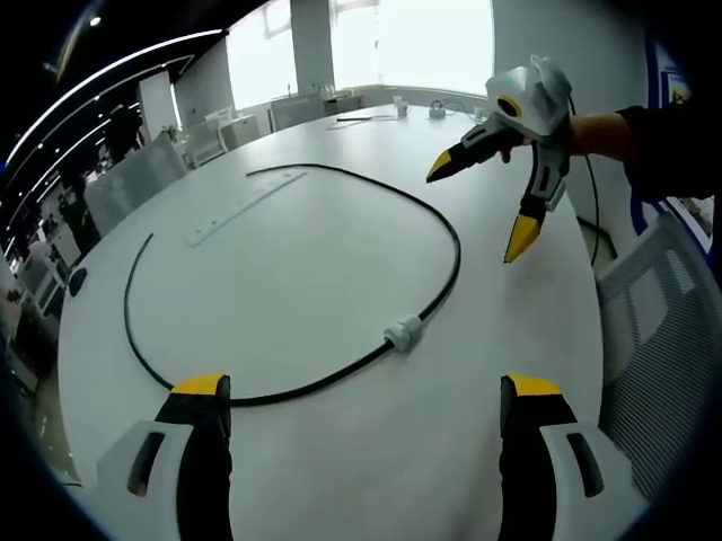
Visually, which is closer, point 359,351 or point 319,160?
point 359,351

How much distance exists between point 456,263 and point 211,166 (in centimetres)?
88.9

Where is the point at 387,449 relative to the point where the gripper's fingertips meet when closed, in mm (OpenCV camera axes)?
(12, 65, 18)

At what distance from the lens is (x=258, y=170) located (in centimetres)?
53.4

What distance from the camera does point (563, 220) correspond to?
0.328 m

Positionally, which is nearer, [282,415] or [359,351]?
[282,415]

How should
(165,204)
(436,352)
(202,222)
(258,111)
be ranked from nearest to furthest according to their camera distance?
(436,352) < (202,222) < (165,204) < (258,111)

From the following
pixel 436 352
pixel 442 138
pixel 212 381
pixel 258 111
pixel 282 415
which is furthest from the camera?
pixel 258 111

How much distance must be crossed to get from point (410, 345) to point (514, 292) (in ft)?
0.446

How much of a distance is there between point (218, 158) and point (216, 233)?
69.6 centimetres

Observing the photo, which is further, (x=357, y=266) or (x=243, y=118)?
(x=243, y=118)

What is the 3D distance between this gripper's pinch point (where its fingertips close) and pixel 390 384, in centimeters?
6.4

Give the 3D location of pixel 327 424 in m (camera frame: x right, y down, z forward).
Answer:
(-0.027, 0.112, 0.149)

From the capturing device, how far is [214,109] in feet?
11.195

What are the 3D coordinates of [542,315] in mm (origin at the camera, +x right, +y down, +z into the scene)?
(187, 45, 199)

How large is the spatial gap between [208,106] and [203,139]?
2465 millimetres

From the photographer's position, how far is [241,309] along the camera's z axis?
8.98 inches

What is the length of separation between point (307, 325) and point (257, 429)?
0.349ft

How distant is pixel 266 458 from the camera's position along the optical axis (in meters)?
0.126

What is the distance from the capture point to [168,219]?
16.36 inches

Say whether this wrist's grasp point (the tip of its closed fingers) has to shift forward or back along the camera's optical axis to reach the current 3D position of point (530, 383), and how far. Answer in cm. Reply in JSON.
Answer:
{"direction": "back", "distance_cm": 3.9}

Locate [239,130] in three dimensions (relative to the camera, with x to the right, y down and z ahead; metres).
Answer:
(-1.778, -2.029, 2.600)

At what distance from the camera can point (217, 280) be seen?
0.260 m

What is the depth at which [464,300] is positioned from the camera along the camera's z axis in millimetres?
223

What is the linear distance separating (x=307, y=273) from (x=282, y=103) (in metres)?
2.513

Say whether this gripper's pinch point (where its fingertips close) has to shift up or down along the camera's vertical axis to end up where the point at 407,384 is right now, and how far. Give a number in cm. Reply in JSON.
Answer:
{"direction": "down", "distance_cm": 2.8}

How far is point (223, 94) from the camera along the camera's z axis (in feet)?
10.036
